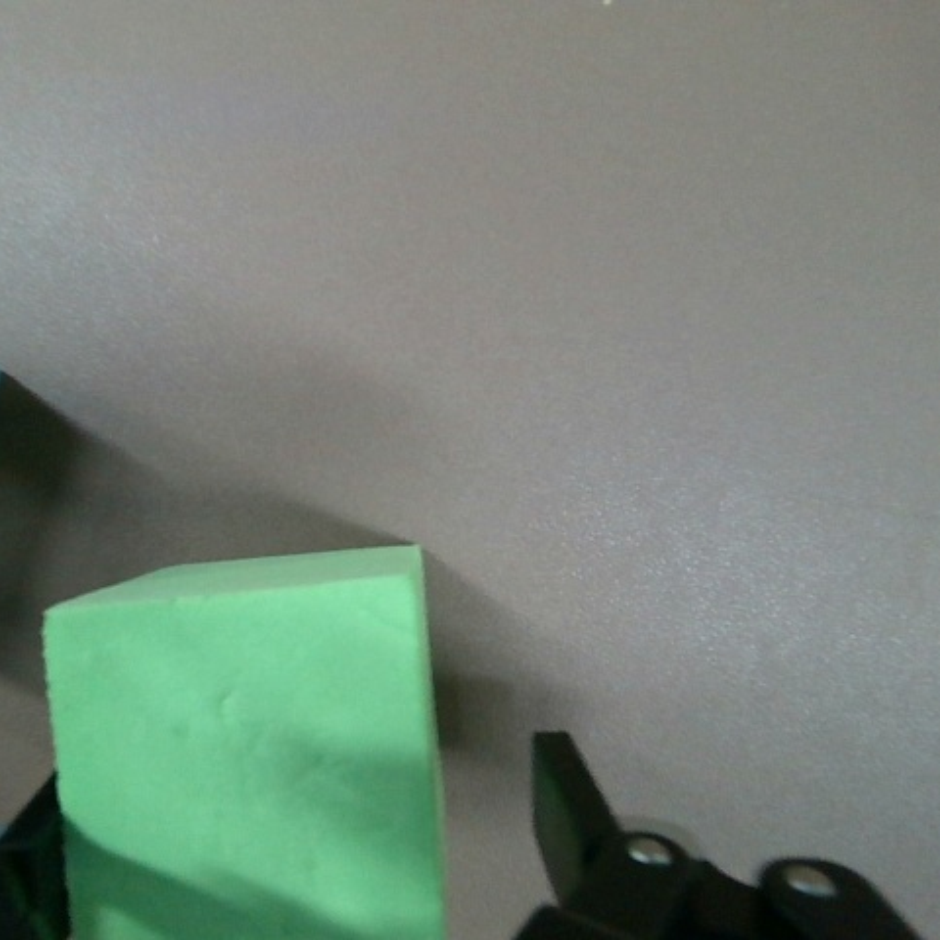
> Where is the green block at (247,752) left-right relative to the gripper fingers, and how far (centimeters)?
Left by 0.9 cm.
